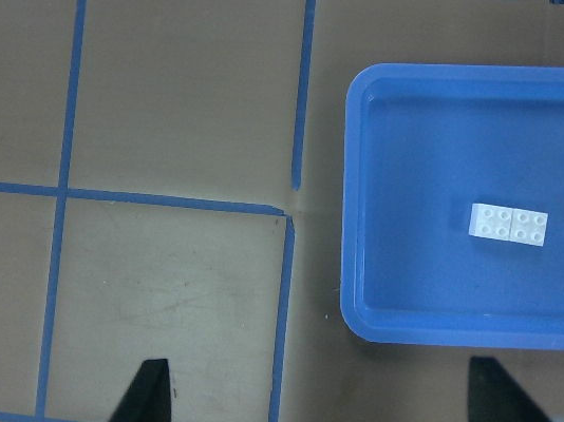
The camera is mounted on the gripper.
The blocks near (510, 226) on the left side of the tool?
no
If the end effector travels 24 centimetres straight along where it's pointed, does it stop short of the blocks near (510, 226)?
yes
